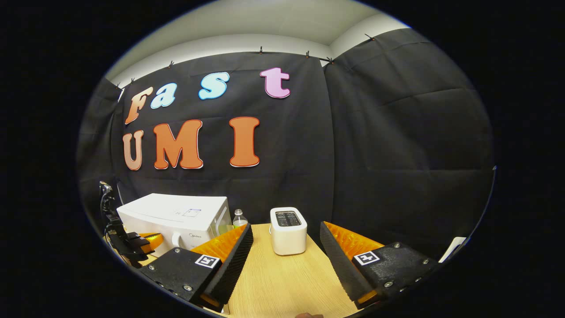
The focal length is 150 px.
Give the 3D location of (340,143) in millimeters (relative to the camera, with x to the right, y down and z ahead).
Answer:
(374, -140, 869)

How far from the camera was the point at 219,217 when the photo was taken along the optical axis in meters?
0.40

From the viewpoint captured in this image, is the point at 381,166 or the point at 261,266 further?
the point at 381,166

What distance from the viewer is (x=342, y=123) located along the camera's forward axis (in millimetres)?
848

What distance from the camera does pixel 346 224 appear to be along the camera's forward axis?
78.3cm

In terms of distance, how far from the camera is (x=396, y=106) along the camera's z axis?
0.49 metres

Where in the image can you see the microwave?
[176, 216]

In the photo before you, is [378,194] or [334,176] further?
[334,176]

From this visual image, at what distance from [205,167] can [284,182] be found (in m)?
0.47

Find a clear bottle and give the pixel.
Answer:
(239, 217)

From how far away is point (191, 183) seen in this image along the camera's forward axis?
690 millimetres

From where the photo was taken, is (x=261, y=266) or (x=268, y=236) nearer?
(x=261, y=266)

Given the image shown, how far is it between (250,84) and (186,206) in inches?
32.44

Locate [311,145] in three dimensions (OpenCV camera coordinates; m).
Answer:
(0.173, -0.118, 0.864)

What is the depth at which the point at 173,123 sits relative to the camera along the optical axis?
0.63 metres

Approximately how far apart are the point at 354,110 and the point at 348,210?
717mm

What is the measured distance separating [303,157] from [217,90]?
2.368 feet

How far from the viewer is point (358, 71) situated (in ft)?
2.15

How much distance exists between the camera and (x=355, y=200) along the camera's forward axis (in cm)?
74.4

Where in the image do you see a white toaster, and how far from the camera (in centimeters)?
(288, 229), 42.5 centimeters

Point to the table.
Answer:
[282, 282]
